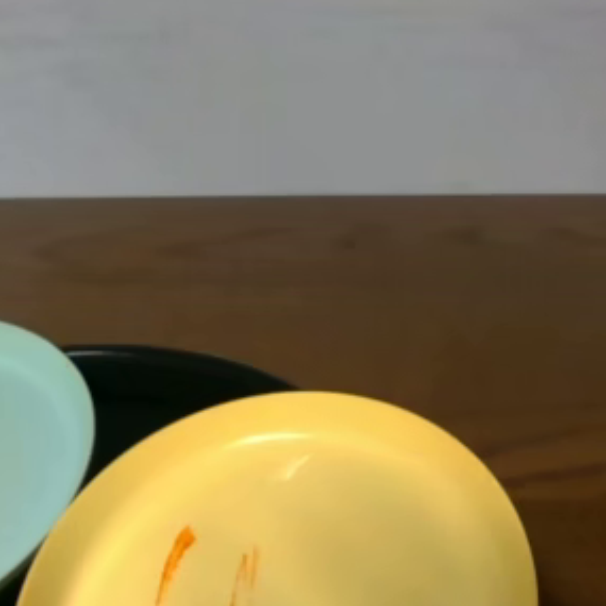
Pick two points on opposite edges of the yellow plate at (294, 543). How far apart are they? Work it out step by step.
Actual size ≈ 17.5 cm
Edge pixels: (49, 533), (524, 533)
Size in pixels = 524 − 49 = 475 px
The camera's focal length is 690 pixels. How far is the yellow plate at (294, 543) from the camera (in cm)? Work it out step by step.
Distance = focal length × actual size ÷ size in pixels = 690 × 17.5 ÷ 475 = 25.4 cm
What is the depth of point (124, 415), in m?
0.36
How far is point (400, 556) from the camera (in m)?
0.26
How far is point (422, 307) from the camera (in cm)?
45.3
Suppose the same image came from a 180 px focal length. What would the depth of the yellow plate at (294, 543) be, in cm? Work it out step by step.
Distance = focal length × actual size ÷ size in pixels = 180 × 17.5 ÷ 475 = 6.6 cm
